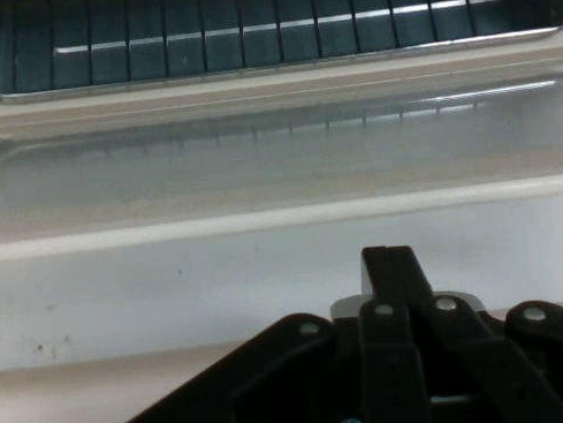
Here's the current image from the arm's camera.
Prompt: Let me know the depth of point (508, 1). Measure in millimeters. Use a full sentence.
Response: Point (508, 1) lies at roughly 433 millimeters from the camera.

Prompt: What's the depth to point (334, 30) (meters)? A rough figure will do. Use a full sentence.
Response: The distance from the camera to point (334, 30) is 0.43 meters.

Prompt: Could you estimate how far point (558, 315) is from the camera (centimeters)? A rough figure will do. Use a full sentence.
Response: In camera coordinates, point (558, 315) has a depth of 14 centimeters.

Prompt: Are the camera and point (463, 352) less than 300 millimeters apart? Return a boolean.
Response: True

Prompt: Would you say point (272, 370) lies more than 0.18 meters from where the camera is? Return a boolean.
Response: False

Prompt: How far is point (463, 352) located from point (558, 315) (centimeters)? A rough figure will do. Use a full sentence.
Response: In the real scene, point (463, 352) and point (558, 315) are separated by 3 centimeters, point to point.

